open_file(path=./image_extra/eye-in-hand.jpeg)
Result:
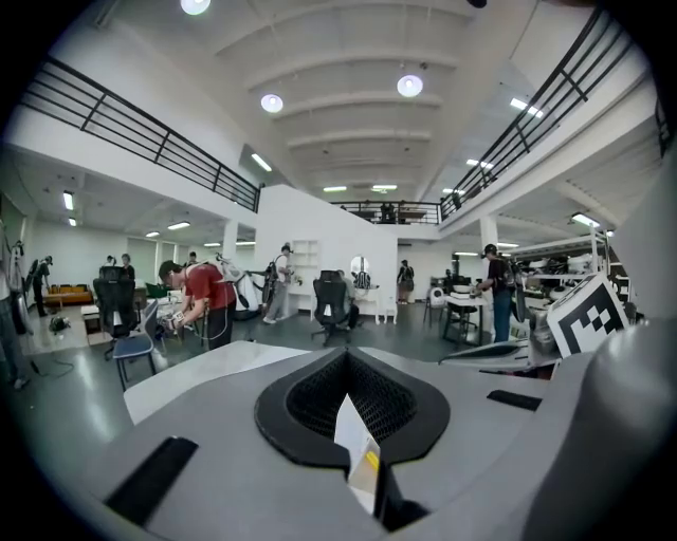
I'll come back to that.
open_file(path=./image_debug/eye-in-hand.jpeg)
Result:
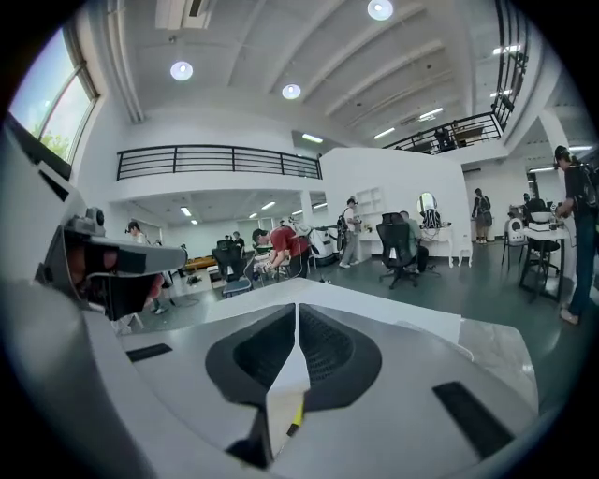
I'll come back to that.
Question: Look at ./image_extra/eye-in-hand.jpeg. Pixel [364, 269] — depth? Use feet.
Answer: 12.0

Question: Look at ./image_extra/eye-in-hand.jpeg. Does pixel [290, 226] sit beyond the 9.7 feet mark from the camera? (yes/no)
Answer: yes

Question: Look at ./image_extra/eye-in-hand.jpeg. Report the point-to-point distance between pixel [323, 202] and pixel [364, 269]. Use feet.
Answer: 6.3

